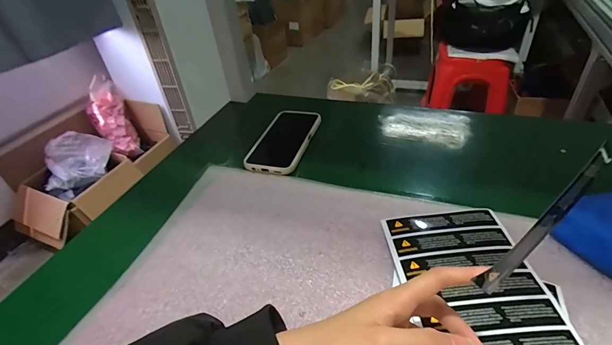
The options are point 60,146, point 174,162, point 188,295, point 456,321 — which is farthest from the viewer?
point 60,146

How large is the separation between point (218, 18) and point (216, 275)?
44.7cm

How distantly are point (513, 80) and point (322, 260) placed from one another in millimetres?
1641

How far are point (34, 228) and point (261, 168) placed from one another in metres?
1.397

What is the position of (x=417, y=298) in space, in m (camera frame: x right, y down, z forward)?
(0.077, 0.088, 0.234)

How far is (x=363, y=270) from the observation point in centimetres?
35.2

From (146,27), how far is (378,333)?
161.2 centimetres

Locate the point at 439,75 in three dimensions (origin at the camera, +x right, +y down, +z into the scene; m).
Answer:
(0.600, -0.436, 1.507)

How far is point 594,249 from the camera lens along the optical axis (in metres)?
0.337

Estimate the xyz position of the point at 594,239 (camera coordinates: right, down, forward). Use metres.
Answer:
(0.292, 0.068, 0.342)

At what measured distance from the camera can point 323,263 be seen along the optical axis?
36.2cm

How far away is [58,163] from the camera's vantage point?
60.67 inches

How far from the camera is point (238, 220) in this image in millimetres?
416

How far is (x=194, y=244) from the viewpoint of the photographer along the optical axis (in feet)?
1.280

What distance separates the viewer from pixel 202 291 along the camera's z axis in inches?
13.58

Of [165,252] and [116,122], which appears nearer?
[165,252]

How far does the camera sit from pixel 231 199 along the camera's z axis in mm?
452

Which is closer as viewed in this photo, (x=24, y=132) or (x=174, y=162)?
(x=174, y=162)

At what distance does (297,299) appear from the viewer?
336 mm

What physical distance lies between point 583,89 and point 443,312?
41.24 inches

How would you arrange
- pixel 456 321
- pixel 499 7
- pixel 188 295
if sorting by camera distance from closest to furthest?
pixel 456 321
pixel 188 295
pixel 499 7

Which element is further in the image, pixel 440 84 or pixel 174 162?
pixel 440 84

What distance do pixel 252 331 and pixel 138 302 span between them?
15.5 cm
